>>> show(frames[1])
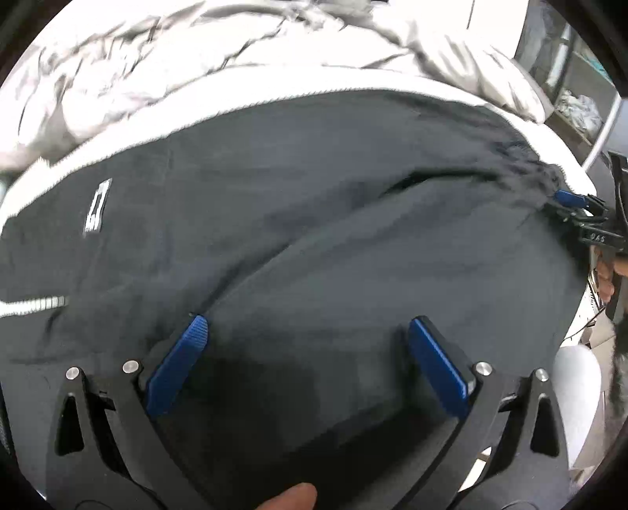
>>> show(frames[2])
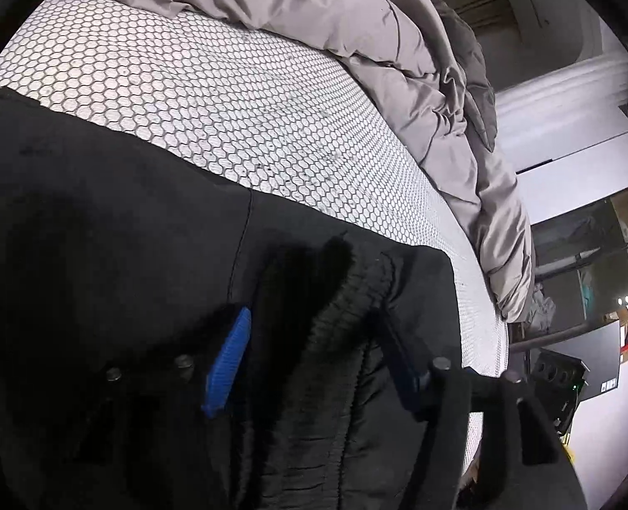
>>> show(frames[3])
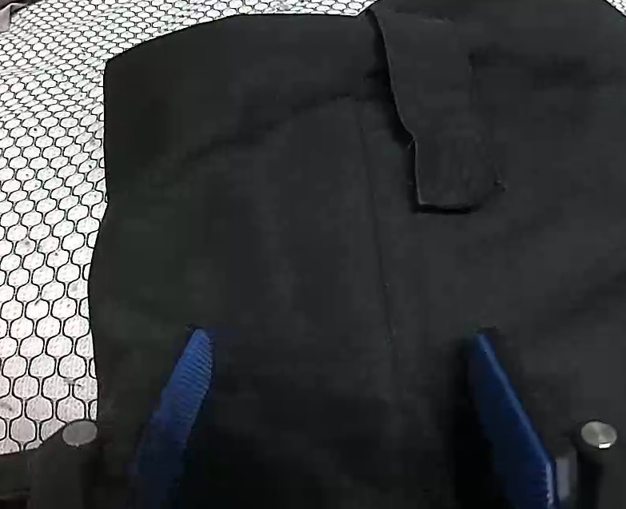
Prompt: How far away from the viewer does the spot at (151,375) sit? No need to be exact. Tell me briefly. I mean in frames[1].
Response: 6cm from the camera.

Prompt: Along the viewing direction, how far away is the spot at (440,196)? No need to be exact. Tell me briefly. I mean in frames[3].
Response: Depth: 16cm.

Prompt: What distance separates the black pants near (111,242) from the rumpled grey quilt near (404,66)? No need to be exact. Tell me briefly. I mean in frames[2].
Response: The distance is about 47cm.

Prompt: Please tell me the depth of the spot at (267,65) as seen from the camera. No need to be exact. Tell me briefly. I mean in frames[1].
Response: I'd say 47cm.

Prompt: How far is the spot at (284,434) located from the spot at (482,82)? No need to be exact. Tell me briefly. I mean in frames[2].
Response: It's about 71cm.

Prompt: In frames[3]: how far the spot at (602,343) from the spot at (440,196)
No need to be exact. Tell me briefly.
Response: The distance is about 7cm.

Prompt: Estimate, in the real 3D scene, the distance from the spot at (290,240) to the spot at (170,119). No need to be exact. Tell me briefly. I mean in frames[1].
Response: Looks like 32cm.

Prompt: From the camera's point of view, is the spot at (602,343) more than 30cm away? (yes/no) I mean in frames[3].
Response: no

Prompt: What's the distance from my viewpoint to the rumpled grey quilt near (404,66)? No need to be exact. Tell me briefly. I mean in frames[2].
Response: Around 34cm.

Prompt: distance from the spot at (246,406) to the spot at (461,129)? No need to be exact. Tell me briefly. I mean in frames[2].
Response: ~57cm

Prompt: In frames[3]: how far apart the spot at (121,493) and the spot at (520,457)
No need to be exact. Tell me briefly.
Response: Straight line: 7cm.

